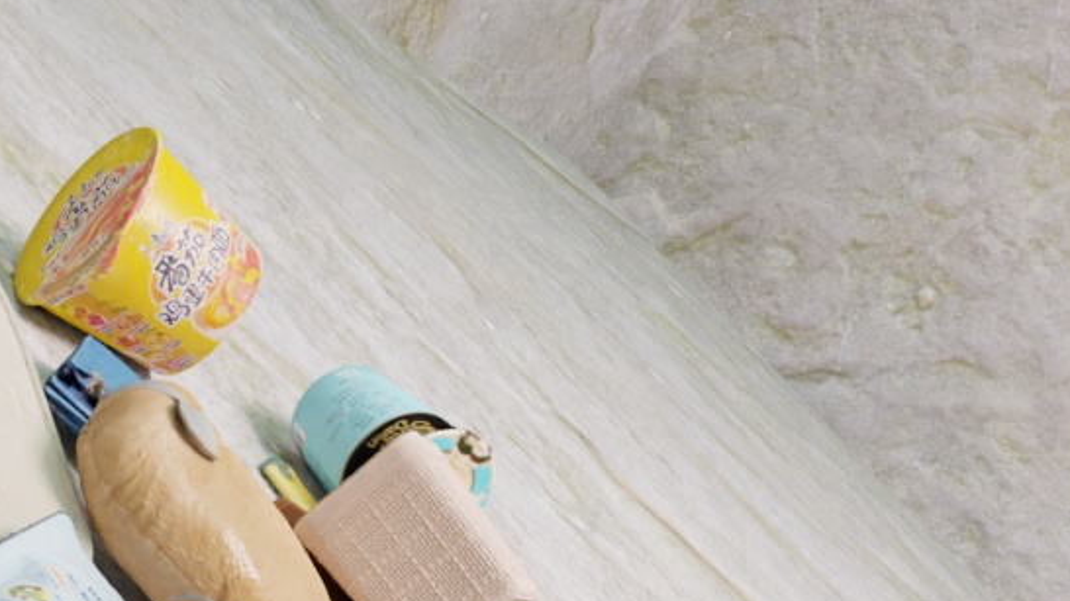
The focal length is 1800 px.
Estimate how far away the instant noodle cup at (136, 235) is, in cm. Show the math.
Edges: (58, 189), (232, 326)
Real size ≈ 14.4 cm
Size in pixels = √((232 − 58)² + (326 − 189)²) = 221 px
Distance from the camera = focal length × real size / size in pixels = 1800 × 14.4 / 221 = 117.3 cm
